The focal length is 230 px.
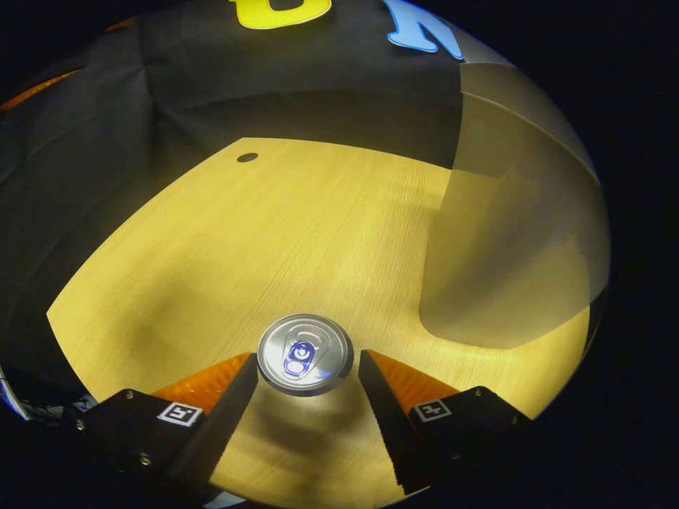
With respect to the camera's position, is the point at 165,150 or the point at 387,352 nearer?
the point at 387,352

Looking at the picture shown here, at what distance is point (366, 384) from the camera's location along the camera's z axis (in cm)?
12.6

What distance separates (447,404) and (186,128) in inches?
36.01

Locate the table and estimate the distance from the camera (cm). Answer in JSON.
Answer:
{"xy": [286, 233], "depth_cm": 30.9}

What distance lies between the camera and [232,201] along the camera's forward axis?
1.165 ft

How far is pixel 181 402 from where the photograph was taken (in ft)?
0.199

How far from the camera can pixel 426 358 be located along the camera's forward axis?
20.2 centimetres

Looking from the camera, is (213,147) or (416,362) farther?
(213,147)

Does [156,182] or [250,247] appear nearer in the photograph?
[250,247]

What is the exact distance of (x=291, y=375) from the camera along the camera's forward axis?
0.112 meters

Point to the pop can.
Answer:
(305, 353)

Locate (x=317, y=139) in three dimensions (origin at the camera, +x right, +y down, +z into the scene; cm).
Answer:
(-4.6, -35.0, 53.9)

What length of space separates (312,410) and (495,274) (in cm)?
19.6

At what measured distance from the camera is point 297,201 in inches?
14.05

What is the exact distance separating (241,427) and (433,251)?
29.5 cm

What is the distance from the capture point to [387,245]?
302 millimetres

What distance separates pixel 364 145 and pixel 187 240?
47.5cm

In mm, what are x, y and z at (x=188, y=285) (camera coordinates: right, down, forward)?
(-191, 45, 243)

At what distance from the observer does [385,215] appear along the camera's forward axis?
1.126 ft
